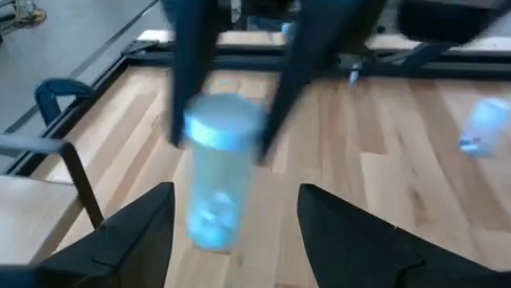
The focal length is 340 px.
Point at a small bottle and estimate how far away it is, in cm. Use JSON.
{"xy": [487, 122], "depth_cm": 38.0}
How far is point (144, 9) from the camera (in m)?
3.541
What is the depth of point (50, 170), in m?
0.438
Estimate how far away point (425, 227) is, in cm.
33.1
